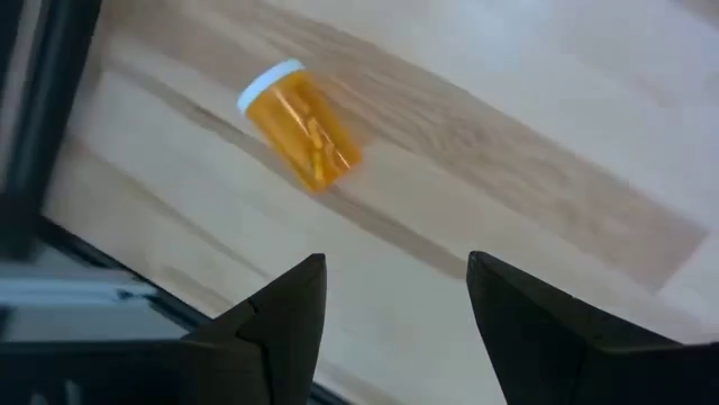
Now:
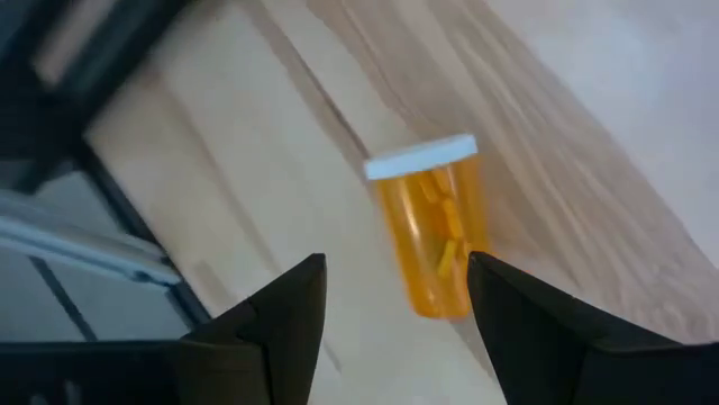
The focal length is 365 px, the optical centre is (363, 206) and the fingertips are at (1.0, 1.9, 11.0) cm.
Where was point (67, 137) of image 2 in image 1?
[29, 220]
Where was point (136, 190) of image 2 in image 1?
[96, 236]
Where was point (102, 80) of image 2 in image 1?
[36, 165]
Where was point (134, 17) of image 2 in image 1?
[39, 102]
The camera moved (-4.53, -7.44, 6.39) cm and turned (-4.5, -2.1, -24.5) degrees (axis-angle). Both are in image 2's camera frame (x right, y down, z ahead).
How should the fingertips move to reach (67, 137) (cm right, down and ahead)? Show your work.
Same point in image 1: (29, 220)
Lens distortion: small
With the camera's turn undone = (29, 220) rotated by (4.5, 2.1, 24.5) degrees = (77, 57)
Disparity in y = 57 - 137 = -80 px
Pixels from centre = 57 - 206 = -149 px
Depth = (focal length · move down - pixels from centre · move ahead) / disparity = (365 · (-7.44) - (-149) · 6.39) / (-80) = (-2715.6 - (-952.11)) / (-80) = -1763.49 / (-80) = 22.0 cm
Right of the camera ≈ -18.0 cm
Down from the camera ≈ -4.2 cm
Offset = (right, down, depth) - fingertips = (-18.0, -4.2, 22.0) - (1.0, 1.9, 11.0) = (-19.0, -6.1, 11.0) cm
Between the fingers? no
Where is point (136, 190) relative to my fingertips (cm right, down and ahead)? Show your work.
Same point in image 1: (96, 236)
Lens distortion: small
With the camera's turn undone = (96, 236) rotated by (4.5, 2.1, 24.5) degrees = (131, 99)
Disparity in y = 99 - 190 = -91 px
Pixels from centre = 99 - 206 = -107 px
Depth = (focal length · move down - pixels from centre · move ahead) / disparity = (365 · (-7.44) - (-107) · 6.39) / (-91) = (-2715.6 - (-683.73)) / (-91) = -2031.87 / (-91) = 22.3 cm
Right of the camera ≈ -14.0 cm
Down from the camera ≈ -1.0 cm
Offset = (right, down, depth) - fingertips = (-14.0, -1.0, 22.3) - (1.0, 1.9, 11.0) = (-15.0, -2.9, 11.3) cm
Between the fingers? no
